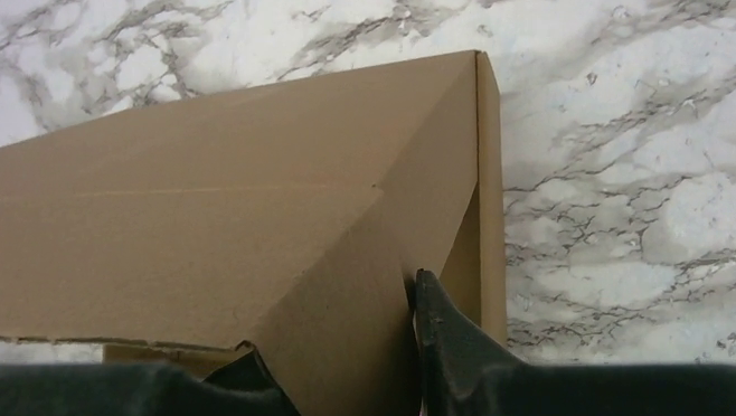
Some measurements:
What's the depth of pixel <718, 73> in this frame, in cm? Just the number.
26.4
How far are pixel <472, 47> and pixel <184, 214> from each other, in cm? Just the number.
25.6
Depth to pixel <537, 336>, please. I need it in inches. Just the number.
11.1
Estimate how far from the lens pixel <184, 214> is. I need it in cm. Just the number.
13.1
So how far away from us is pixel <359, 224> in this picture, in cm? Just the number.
11.0
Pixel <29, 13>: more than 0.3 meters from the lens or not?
yes
